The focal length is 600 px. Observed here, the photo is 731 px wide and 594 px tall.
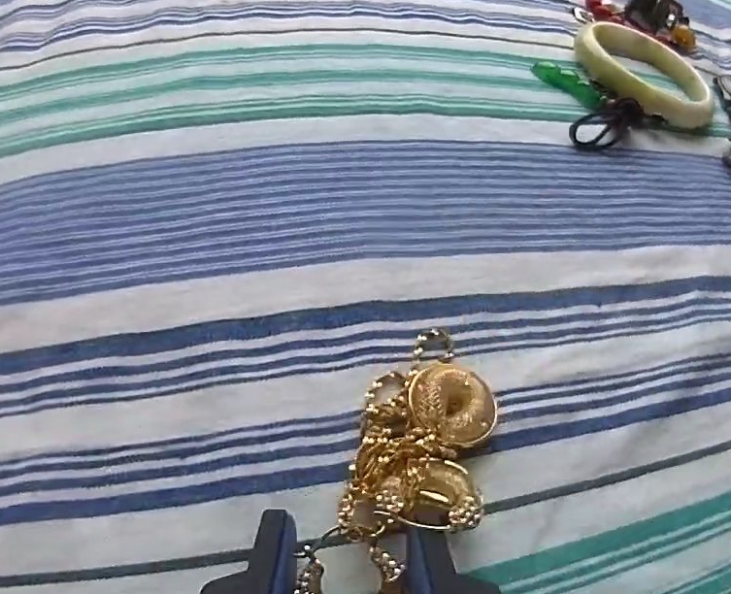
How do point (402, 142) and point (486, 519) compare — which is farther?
point (402, 142)

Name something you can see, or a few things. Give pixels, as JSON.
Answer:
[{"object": "pale bangle", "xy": [644, 76]}]

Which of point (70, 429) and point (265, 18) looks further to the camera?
point (265, 18)

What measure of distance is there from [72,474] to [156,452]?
0.022m

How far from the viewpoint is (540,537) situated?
0.134m

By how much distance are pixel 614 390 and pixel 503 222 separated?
0.216ft

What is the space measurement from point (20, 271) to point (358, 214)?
0.341ft

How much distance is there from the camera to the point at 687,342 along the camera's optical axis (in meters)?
0.177

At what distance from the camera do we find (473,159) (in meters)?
0.212

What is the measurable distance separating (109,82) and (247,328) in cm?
13.2

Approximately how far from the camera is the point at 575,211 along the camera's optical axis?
0.205 meters

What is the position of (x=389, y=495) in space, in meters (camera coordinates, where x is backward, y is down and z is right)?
(-0.127, 0.043, 0.005)

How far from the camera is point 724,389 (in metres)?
0.169

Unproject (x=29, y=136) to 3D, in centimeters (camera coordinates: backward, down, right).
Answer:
(-19.0, -6.3, -12.1)

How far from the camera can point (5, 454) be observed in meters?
0.124

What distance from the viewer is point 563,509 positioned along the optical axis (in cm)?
13.9

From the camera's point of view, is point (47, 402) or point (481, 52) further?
point (481, 52)

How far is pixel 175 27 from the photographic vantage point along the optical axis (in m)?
0.242
